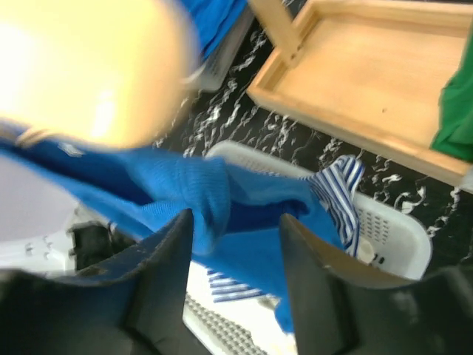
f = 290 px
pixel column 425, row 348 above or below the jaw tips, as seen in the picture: below
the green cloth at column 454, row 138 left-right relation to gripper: right
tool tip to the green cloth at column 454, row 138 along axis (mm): 182
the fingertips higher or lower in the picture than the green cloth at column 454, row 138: lower
